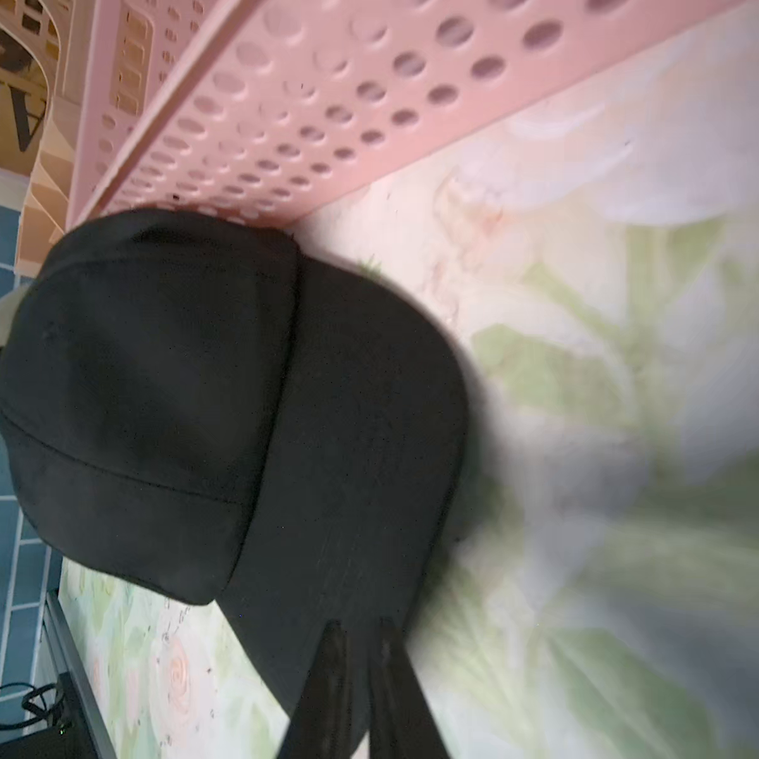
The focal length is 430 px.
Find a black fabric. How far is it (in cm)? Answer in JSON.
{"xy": [234, 404], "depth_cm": 15.9}
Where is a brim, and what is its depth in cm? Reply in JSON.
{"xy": [364, 454], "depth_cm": 14.3}
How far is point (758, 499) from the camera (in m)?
0.083
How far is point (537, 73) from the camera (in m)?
0.118
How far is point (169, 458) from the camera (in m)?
0.156
